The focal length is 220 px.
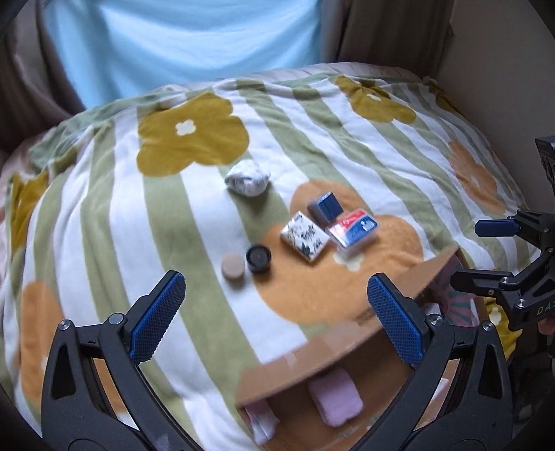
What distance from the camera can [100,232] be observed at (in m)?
0.254

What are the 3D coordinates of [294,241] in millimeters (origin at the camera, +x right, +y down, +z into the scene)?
(23, 22, 299)

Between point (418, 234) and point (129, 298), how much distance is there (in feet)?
1.508

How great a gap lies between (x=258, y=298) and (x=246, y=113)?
1.243ft

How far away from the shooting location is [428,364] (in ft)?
0.147

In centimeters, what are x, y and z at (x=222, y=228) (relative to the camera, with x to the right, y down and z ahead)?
(-7.9, 0.5, 30.7)

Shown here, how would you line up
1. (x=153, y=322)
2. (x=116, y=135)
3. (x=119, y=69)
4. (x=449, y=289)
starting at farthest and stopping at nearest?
1. (x=119, y=69)
2. (x=116, y=135)
3. (x=449, y=289)
4. (x=153, y=322)

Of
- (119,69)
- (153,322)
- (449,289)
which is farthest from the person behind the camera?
(119,69)

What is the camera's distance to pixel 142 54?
484mm

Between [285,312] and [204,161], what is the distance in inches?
11.24

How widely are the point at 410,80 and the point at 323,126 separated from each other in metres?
0.632

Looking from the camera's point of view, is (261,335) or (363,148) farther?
(363,148)

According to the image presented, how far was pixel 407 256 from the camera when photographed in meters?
0.301

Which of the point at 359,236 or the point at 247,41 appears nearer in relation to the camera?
the point at 359,236

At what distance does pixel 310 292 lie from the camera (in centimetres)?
27.6

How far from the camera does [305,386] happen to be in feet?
0.689

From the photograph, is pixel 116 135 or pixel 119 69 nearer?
pixel 116 135

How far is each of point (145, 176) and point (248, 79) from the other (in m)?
0.373

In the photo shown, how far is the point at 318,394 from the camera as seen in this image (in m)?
0.185

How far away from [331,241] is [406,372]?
0.779ft

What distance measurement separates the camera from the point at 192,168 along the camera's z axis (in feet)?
1.152

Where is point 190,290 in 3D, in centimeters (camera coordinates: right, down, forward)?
(-11.4, 8.7, 26.2)

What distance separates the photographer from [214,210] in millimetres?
317
